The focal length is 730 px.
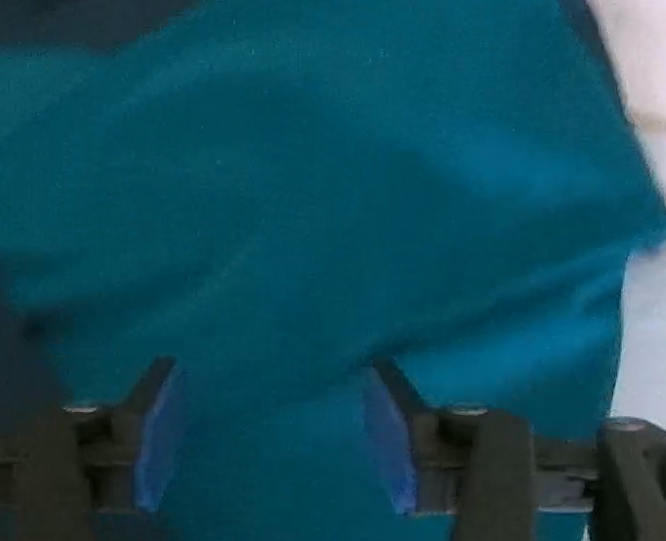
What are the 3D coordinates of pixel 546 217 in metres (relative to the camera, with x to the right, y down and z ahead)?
(0.060, -0.014, 0.200)

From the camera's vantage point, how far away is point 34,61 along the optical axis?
0.244m

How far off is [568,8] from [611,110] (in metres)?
0.040

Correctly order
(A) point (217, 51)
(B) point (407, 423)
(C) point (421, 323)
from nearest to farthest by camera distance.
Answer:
(B) point (407, 423) < (C) point (421, 323) < (A) point (217, 51)

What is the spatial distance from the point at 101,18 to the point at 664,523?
9.70 inches

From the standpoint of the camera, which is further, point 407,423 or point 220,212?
point 220,212

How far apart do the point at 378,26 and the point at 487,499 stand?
0.183 metres

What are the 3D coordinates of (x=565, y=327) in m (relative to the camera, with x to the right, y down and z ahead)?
(0.063, 0.016, 0.190)

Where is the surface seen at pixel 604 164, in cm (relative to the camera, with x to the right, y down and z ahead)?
(8.0, -3.0, 20.2)

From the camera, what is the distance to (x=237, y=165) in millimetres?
218

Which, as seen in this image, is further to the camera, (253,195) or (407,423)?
(253,195)

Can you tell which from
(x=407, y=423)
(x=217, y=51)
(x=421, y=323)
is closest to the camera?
(x=407, y=423)

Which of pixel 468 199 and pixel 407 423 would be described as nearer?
pixel 407 423

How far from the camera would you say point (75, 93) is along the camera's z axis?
23.6 centimetres

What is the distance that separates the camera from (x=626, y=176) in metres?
0.200

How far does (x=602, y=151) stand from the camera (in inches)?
7.98

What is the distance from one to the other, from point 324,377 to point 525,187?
7.8cm

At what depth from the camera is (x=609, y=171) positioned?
20.1cm

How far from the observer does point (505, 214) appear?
20.2 centimetres

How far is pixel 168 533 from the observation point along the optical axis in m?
0.183

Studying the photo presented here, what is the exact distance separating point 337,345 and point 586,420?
7.0 centimetres

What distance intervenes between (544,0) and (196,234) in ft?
0.444

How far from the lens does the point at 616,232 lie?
0.640ft
